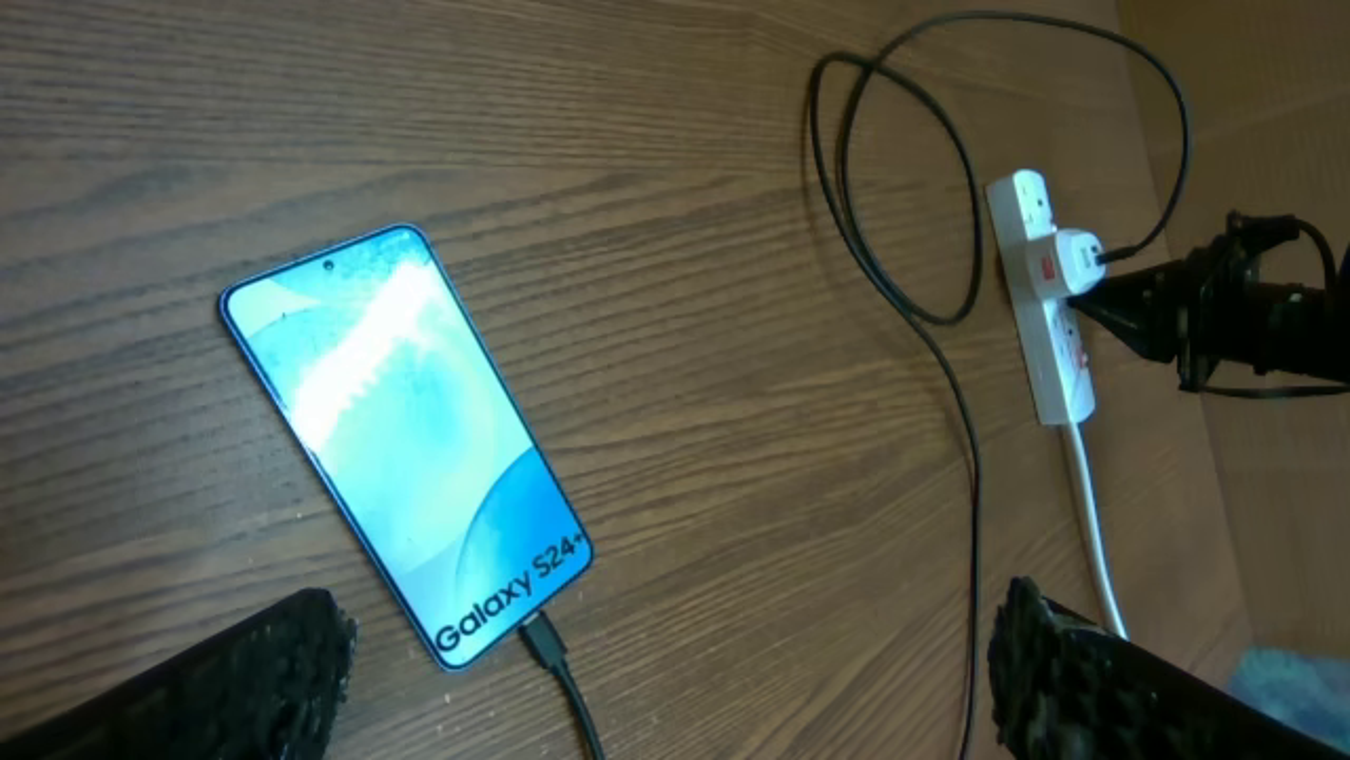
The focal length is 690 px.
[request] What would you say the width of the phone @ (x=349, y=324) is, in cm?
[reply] The width across the phone @ (x=349, y=324) works out to 7.3 centimetres.
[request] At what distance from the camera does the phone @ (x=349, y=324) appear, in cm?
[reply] The phone @ (x=349, y=324) lies at roughly 24.7 centimetres from the camera.
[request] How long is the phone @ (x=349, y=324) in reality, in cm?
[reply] The estimated length of the phone @ (x=349, y=324) is 15.8 centimetres.
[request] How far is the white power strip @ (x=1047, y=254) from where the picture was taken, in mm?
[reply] Looking through the camera, the white power strip @ (x=1047, y=254) is about 519 millimetres away.
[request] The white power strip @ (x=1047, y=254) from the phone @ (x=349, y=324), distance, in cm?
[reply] The real-world distance between the white power strip @ (x=1047, y=254) and the phone @ (x=349, y=324) is approximately 49.0 centimetres.
